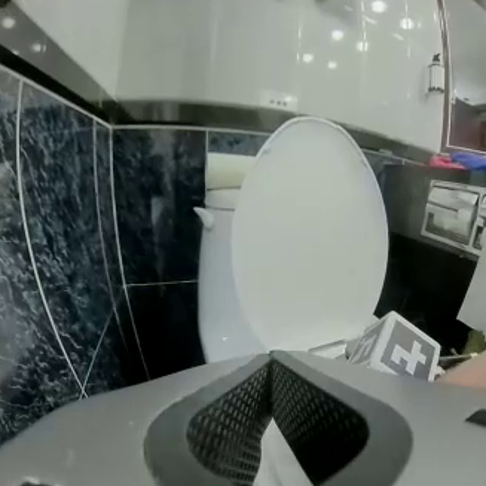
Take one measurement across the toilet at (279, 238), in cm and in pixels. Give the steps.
True size ≈ 40.1 cm
Opposite edges: (203, 241), (387, 236)
Apparent size = √((387 − 203)² + (241 − 236)²) = 184 px
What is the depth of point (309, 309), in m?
0.420
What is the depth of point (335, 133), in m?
0.415
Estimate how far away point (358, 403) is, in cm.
6.0
